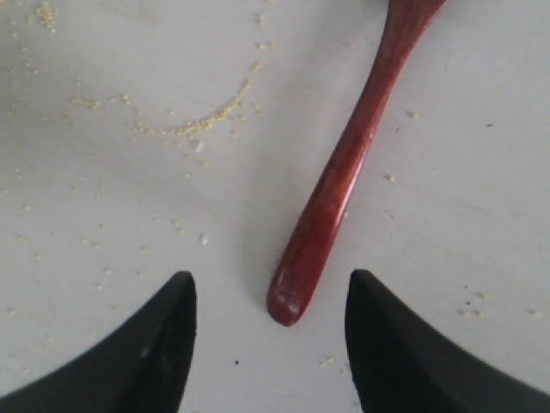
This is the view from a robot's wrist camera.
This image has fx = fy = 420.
The estimated depth of the spot at pixel (533,279) from the camera is 14.3 centimetres.
From the lens, the spot at pixel (122,52) is about 16.4 centimetres away.
As the crow flies, the spot at pixel (122,52) to the spot at pixel (381,182) is 10.9 centimetres.
Judging by eye, the spot at pixel (381,182) is 15.0 centimetres from the camera.
